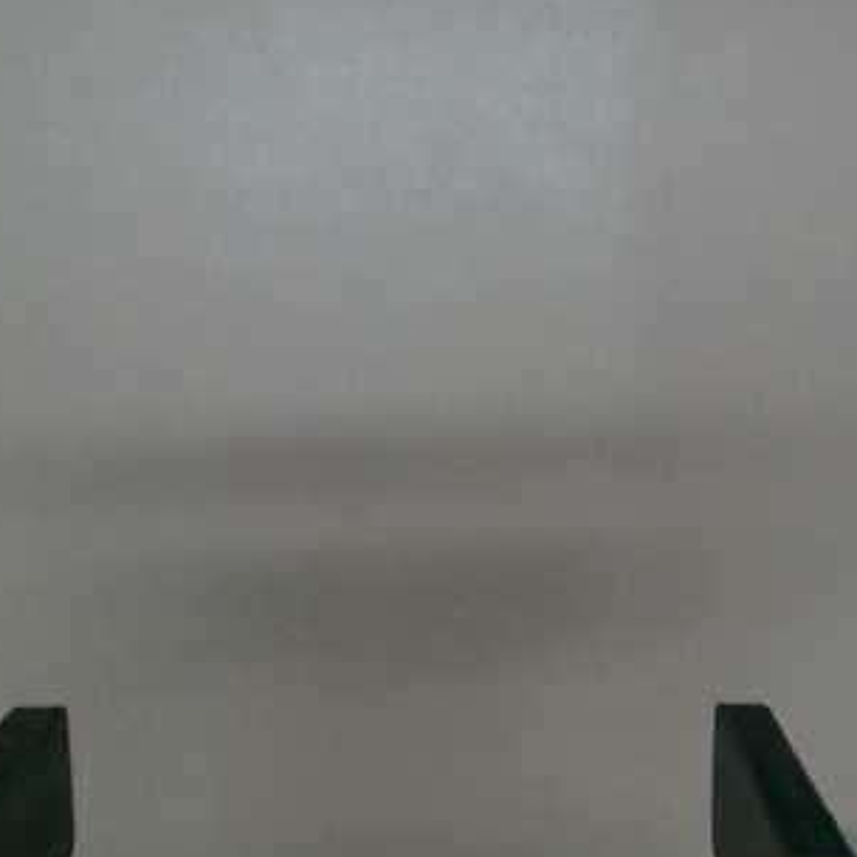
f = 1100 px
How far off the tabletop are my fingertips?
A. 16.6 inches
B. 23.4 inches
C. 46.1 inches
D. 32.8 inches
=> A. 16.6 inches
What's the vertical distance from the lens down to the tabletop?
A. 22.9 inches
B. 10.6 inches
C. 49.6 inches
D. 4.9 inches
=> A. 22.9 inches
